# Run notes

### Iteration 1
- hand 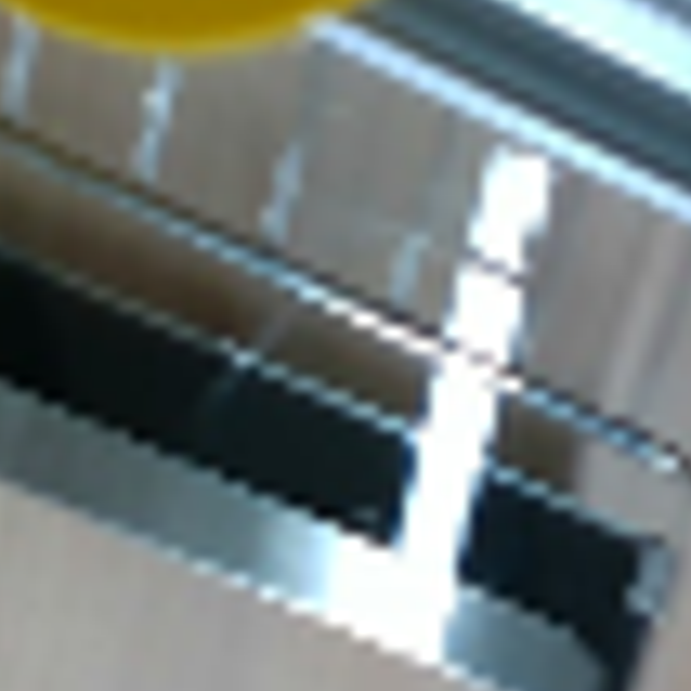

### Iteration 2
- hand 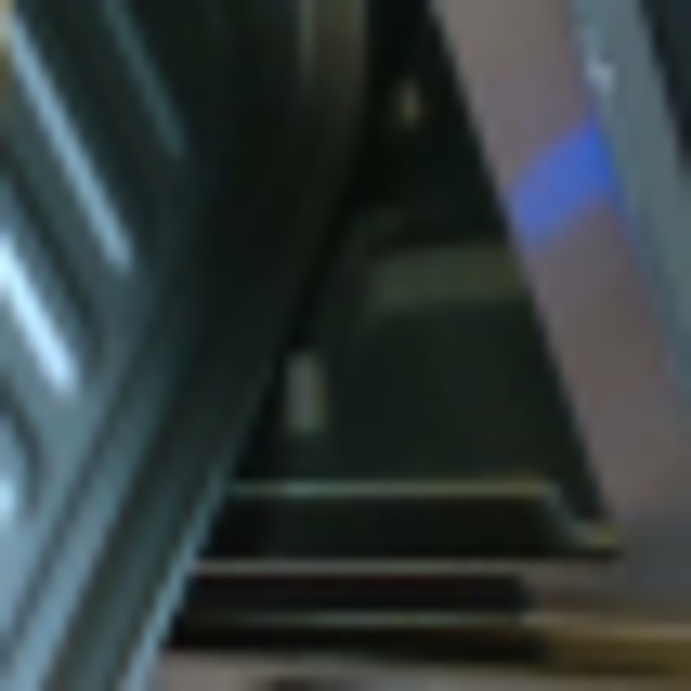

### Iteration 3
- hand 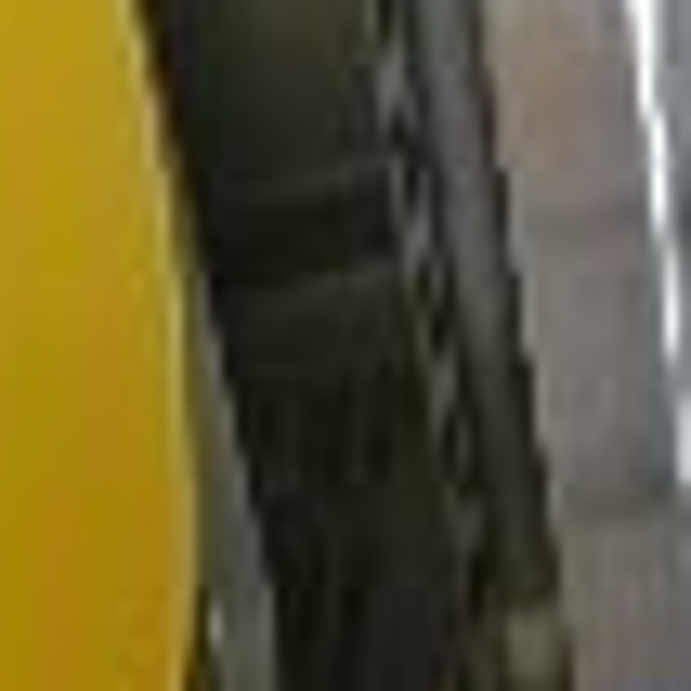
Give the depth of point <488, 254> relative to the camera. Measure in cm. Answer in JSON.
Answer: {"answer_cm": 33.0}
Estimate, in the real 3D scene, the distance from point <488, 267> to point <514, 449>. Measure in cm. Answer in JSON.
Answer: {"answer_cm": 3.1}
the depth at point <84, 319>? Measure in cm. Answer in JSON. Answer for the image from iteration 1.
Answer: {"answer_cm": 27.7}
